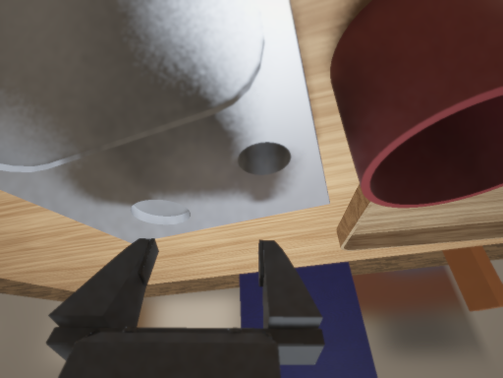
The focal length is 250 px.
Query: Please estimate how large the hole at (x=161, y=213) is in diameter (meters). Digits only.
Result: 0.035
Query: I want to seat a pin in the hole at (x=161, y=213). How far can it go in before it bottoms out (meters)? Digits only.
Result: 0.006
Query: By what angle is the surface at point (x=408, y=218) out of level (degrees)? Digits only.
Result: 0
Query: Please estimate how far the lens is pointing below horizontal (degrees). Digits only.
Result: 31
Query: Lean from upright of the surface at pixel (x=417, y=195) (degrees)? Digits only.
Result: 1
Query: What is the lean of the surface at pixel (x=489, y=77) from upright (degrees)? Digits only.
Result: 1
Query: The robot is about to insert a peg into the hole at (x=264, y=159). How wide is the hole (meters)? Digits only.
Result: 0.024
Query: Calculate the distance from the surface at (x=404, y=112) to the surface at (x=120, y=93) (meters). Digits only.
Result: 0.092
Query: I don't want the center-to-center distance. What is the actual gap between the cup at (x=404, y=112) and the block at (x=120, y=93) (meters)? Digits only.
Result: 0.013
